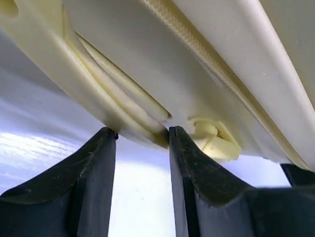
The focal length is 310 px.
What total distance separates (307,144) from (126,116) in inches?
3.67

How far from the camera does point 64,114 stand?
0.665 ft

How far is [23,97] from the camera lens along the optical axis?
0.601 feet

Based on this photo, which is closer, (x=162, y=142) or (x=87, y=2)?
(x=87, y=2)

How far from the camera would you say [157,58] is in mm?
130

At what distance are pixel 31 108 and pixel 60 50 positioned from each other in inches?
3.64

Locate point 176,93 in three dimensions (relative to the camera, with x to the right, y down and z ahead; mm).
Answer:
(9, -12, 155)

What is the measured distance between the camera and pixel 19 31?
103 mm

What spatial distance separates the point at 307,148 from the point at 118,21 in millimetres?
117

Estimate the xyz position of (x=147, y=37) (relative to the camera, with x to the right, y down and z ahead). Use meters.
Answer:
(-0.004, -0.031, 0.118)

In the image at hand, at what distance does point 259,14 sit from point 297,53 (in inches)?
1.00

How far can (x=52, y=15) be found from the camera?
0.100 meters

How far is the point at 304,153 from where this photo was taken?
0.551ft

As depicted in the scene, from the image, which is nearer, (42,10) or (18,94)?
(42,10)

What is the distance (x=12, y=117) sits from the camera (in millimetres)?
184

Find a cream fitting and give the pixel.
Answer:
(214, 136)

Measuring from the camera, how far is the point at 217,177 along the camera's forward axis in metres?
0.088

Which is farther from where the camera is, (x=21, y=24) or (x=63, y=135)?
(x=63, y=135)
